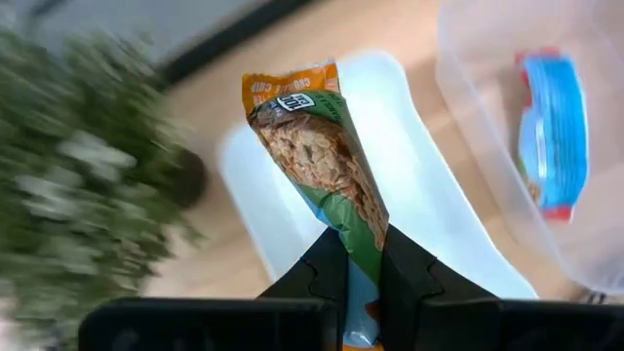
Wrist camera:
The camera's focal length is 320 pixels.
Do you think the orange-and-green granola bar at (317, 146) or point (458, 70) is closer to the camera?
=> It's the orange-and-green granola bar at (317, 146).
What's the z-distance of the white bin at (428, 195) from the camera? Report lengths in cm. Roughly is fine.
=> Maybe 25 cm.
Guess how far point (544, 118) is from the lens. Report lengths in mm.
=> About 222 mm.
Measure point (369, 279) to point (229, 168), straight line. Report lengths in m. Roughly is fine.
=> Estimated: 0.16 m.
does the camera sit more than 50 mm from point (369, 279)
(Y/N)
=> Y
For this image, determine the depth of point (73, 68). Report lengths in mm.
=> Roughly 156 mm from the viewpoint.
